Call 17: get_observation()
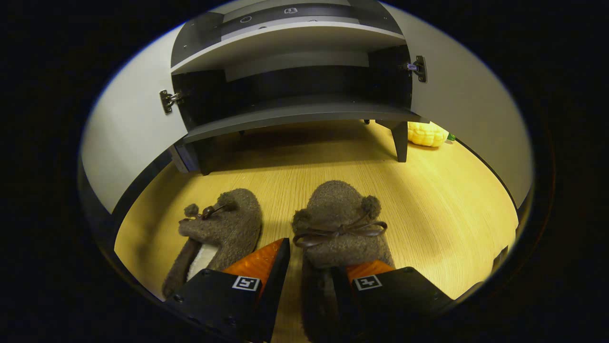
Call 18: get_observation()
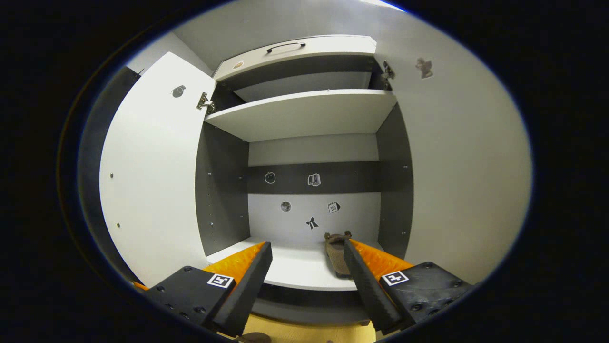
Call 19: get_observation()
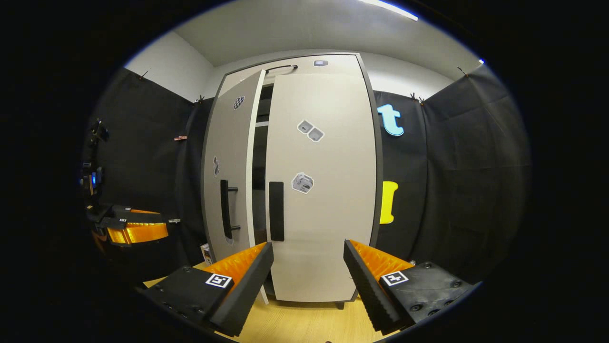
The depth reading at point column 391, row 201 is 94 centimetres.
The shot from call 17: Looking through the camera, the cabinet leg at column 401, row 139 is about 26 centimetres away.
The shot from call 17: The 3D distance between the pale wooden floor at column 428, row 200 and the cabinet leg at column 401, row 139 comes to 15 centimetres.
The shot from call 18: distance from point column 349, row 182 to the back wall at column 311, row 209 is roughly 17 centimetres
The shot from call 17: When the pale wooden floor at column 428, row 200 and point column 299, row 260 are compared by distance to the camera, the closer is point column 299, row 260.
